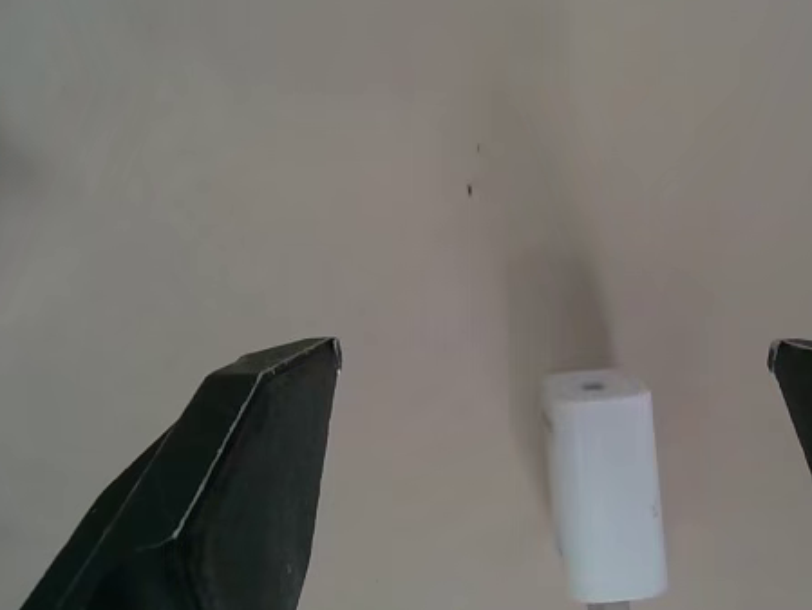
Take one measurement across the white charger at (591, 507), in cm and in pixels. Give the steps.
Actual size ≈ 2.2 cm
Opposite edges: (554, 511), (660, 500)
Size in pixels = √((660 - 554)² + (511 - 500)²) = 107 px
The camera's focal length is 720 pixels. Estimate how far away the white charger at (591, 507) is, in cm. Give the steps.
Depth = focal length · actual size / size in pixels = 720 · 2.2 / 107 = 14.8 cm
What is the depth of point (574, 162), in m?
0.168
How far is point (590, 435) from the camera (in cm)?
14.4
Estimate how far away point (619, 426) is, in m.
0.145
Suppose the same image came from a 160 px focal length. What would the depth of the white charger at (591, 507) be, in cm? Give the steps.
Depth = focal length · actual size / size in pixels = 160 · 2.2 / 107 = 3.3 cm
